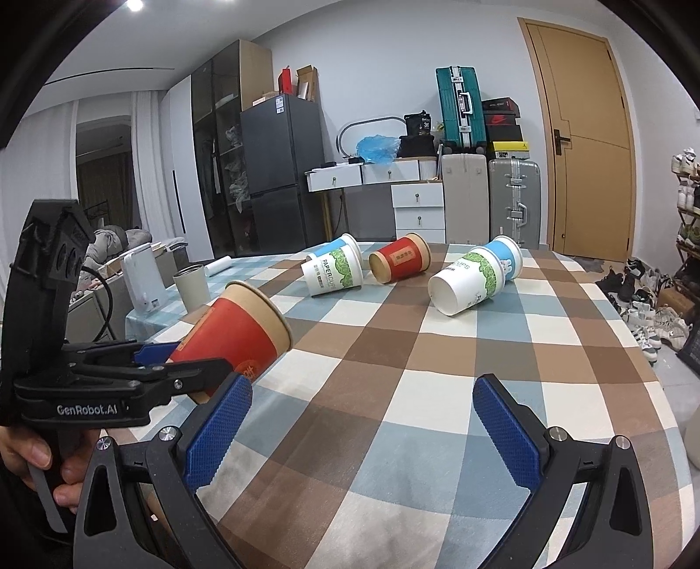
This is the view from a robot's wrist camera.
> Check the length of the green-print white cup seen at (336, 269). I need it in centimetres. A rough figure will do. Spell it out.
Nine centimetres.
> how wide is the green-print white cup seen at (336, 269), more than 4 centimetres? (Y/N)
Y.
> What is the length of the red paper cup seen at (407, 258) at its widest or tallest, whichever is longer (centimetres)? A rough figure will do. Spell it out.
Ten centimetres.
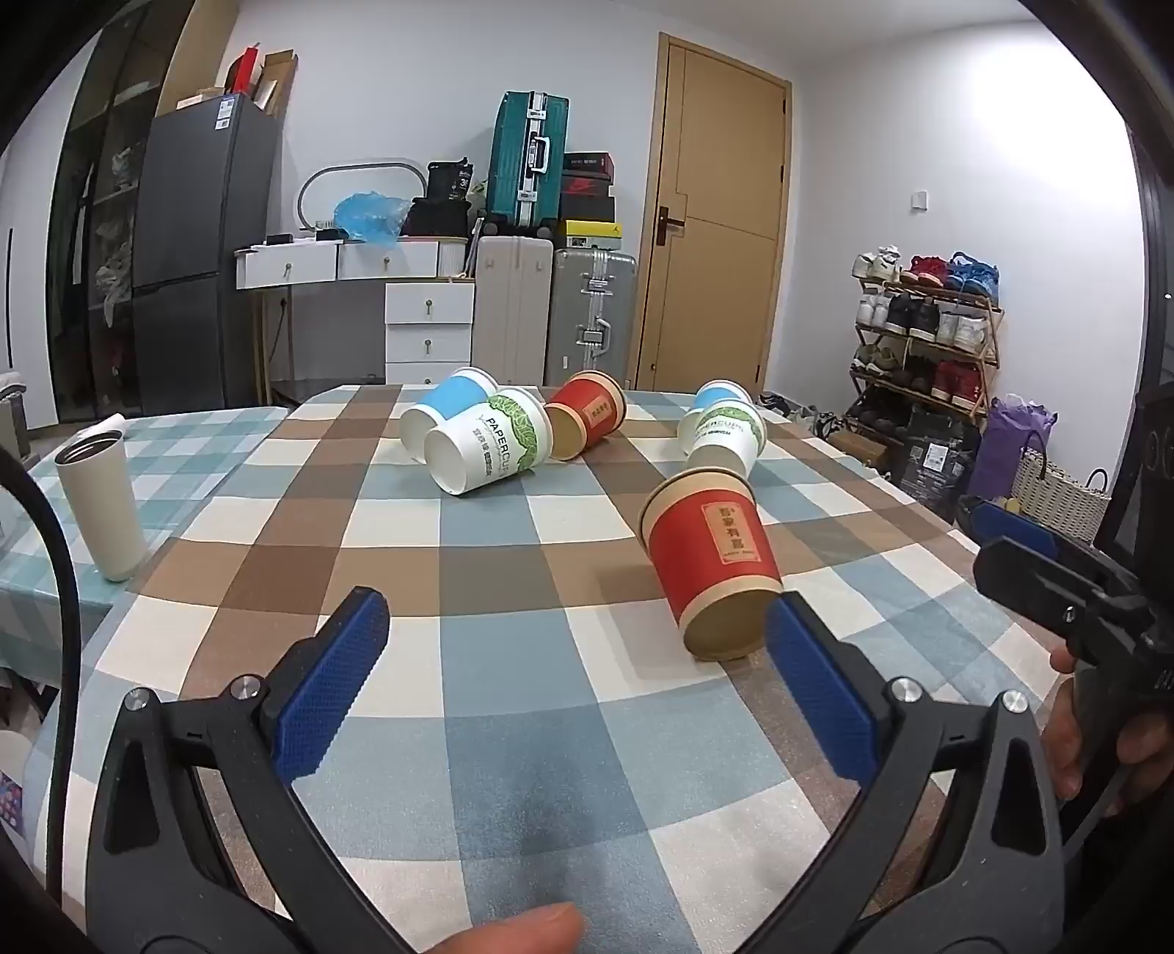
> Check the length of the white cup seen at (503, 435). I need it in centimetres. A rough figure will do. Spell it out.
Ten centimetres.
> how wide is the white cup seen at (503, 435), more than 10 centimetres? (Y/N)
N.
